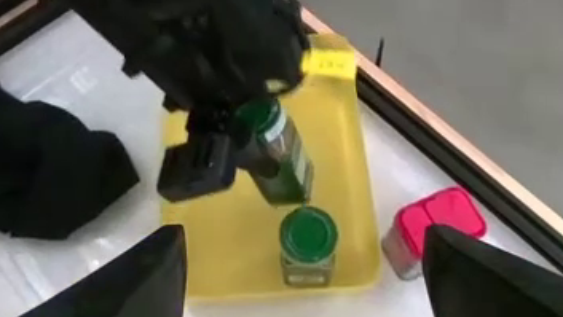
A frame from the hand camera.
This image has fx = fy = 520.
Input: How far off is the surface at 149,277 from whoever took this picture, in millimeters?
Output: 79 millimeters
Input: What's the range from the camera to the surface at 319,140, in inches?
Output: 21 inches
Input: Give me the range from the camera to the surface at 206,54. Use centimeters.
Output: 31 centimeters
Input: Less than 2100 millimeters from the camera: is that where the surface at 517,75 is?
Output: yep
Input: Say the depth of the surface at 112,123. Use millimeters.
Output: 560 millimeters
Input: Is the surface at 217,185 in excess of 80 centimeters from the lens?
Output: nope
